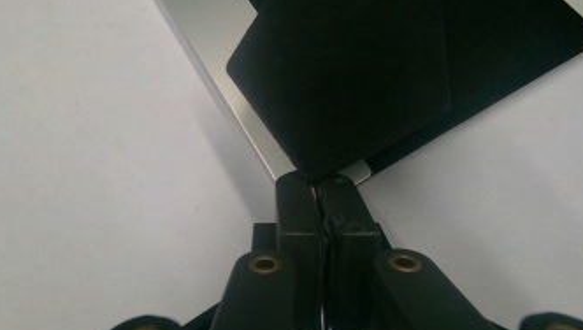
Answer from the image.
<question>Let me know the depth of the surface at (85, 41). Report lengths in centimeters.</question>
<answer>About 15.3 cm.</answer>
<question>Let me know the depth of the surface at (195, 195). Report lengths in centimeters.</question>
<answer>About 13.0 cm.</answer>
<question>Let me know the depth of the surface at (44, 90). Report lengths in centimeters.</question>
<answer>About 14.6 cm.</answer>
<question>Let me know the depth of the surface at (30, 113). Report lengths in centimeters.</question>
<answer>About 14.2 cm.</answer>
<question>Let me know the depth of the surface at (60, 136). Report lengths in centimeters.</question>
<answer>About 13.9 cm.</answer>
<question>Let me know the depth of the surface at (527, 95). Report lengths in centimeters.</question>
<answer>About 14.2 cm.</answer>
